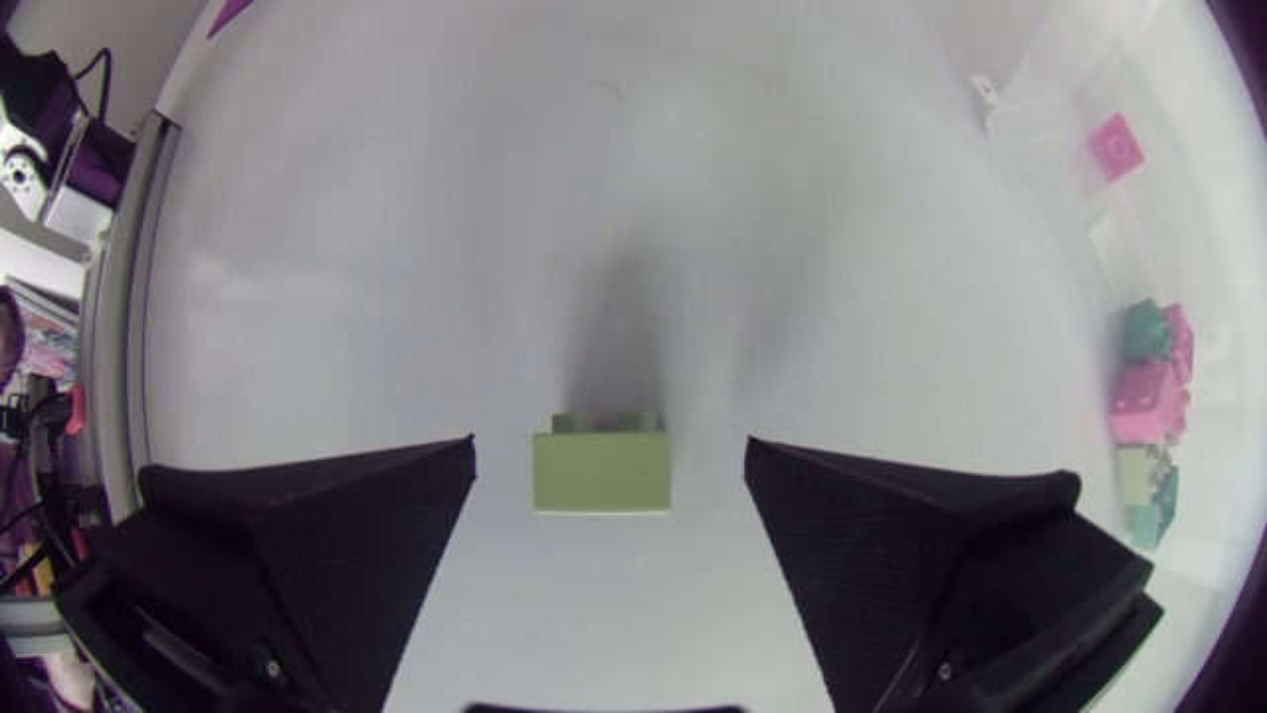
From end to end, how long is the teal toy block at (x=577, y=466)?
31 mm

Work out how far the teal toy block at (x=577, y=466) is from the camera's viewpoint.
98 mm

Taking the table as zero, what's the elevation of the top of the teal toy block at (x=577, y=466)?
32 mm

